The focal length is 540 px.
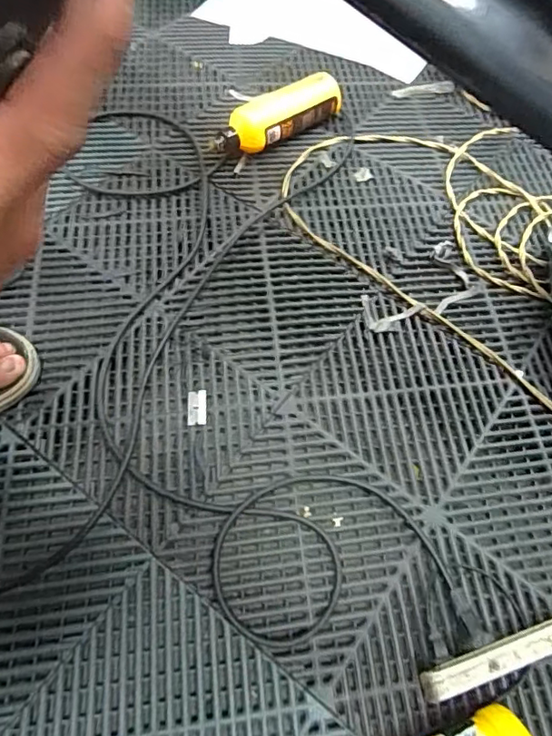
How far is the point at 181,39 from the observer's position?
34.45 inches

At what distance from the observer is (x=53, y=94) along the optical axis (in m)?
0.133

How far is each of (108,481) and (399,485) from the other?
0.296 meters

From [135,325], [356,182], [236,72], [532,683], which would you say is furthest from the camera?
[236,72]

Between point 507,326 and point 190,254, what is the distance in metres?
0.408

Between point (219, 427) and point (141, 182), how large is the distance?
369mm

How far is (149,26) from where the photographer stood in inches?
34.84

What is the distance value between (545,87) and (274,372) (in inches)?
18.55

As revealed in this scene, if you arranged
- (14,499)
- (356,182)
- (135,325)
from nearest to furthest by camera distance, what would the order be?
(14,499)
(135,325)
(356,182)

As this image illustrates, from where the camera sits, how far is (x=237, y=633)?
0.503m

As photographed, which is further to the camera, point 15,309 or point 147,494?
point 15,309

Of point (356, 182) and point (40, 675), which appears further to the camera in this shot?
point (356, 182)

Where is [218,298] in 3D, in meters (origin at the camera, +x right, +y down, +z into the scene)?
(-0.068, -0.088, 0.663)

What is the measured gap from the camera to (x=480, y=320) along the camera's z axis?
647mm

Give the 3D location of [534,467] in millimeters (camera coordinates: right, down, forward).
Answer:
(277, 105, 563)

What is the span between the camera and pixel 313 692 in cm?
47.8

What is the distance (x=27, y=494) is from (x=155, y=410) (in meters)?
0.142

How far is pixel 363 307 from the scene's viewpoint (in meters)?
0.656

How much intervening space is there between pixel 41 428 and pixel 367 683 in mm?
398

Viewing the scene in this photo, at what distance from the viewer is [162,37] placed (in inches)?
34.39

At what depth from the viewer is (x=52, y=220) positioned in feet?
2.315

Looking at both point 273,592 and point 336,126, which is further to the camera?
point 336,126

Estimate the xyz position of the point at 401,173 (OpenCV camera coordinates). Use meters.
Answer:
(0.184, -0.283, 0.752)
